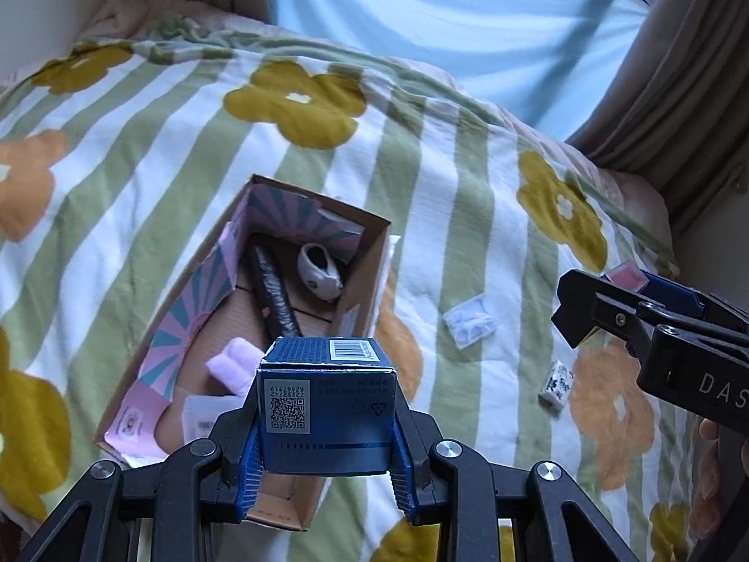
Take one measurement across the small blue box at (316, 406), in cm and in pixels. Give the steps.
Real span ≈ 3.6 cm
Opposite edges: (259, 406), (394, 406)
Apparent span = 394 − 259 = 135 px
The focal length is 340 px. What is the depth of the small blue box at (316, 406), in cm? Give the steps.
Distance from the camera = focal length × real span / apparent span = 340 × 3.6 / 135 = 9.1 cm
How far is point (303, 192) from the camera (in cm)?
36.6
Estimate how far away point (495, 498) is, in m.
0.06
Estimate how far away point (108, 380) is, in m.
0.31
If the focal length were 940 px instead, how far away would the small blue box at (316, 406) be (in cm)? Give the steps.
Distance from the camera = focal length × real span / apparent span = 940 × 3.6 / 135 = 25.1 cm
